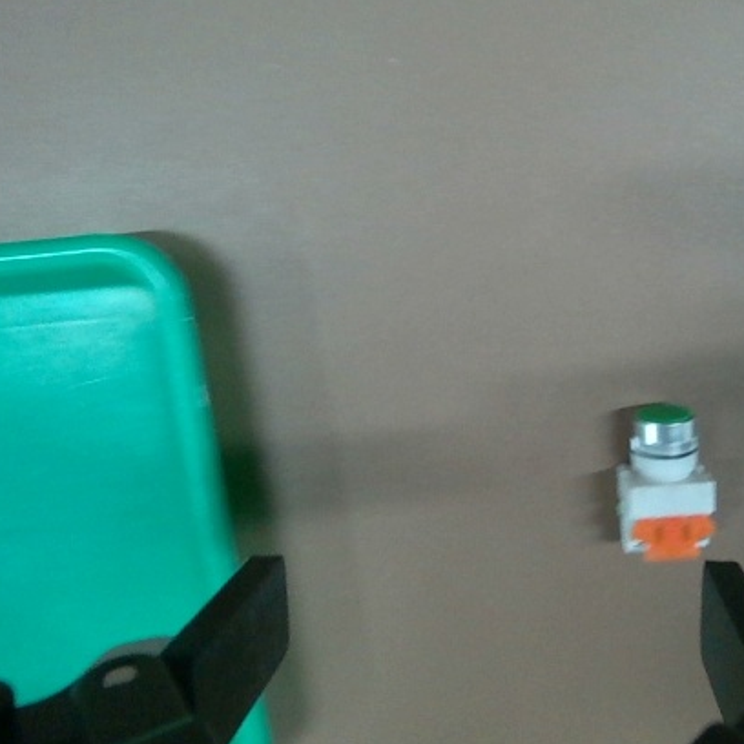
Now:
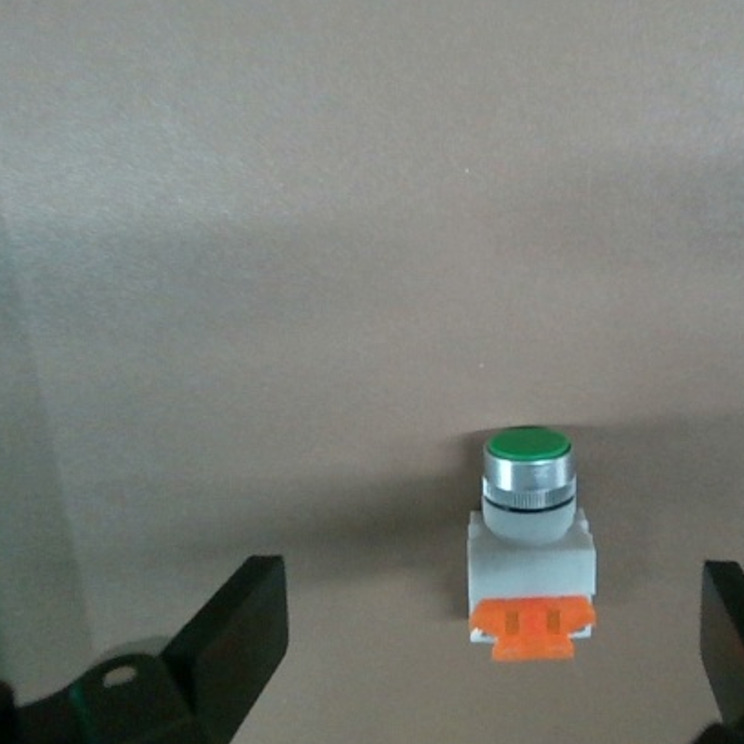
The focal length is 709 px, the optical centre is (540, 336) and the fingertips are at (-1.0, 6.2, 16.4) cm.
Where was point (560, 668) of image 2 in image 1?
[690, 566]
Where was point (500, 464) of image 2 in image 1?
[645, 425]
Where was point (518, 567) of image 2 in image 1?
[660, 496]
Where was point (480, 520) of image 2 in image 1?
[629, 467]
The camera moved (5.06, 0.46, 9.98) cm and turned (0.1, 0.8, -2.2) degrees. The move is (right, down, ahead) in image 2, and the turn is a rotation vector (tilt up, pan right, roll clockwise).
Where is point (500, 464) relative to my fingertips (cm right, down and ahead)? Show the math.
Match in image 1: (645, 425)
Lens distortion: small
Without the rotation = (645, 425) rotated by (-0.1, -0.8, 2.2) degrees = (631, 430)
Parallax in x = 631 - 500 = 131 px
Pixels from centre = 631 - 540 = 91 px
Depth = (focal length * move right - pixels from centre * move ahead) / parallax = (709 * 5.06 - 91 * 9.98) / 131 = (3587.54 - 908.18) / 131 = 2679.36 / 131 = 20.5 cm
Right of the camera = (x - centre x) * depth / focal length = (500 - 540) * 20.5 / 709 = -1.2 cm
Down from the camera = (y - centre y) * depth / focal length = (464 - 336) * 20.5 / 709 = 3.7 cm
From the fingertips = (right, down, depth) - fingertips = (-1.2, 3.7, 20.5) - (-1.0, 6.2, 16.4) = (-0.2, -2.5, 4.1) cm
Would closing now pinch that exact spot? no
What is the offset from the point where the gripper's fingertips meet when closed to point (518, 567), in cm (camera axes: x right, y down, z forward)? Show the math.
Match in image 1: (660, 496)
Lens distortion: small
Without the rotation = (660, 496) rotated by (-0.1, -0.8, 2.2) degrees = (644, 501)
Parallax in x = 644 - 518 = 126 px
Pixels from centre = 644 - 540 = 104 px
Depth = (focal length * move right - pixels from centre * move ahead) / parallax = (709 * 5.06 - 104 * 9.98) / 126 = (3587.54 - 1037.92) / 126 = 2549.62 / 126 = 20.2 cm
Right of the camera = (x - centre x) * depth / focal length = (518 - 540) * 20.2 / 709 = -0.6 cm
Down from the camera = (y - centre y) * depth / focal length = (567 - 336) * 20.2 / 709 = 6.6 cm
From the fingertips = (right, down, depth) - fingertips = (-0.6, 6.6, 20.2) - (-1.0, 6.2, 16.4) = (0.4, 0.4, 3.8) cm
Would closing now pinch that exact spot? no
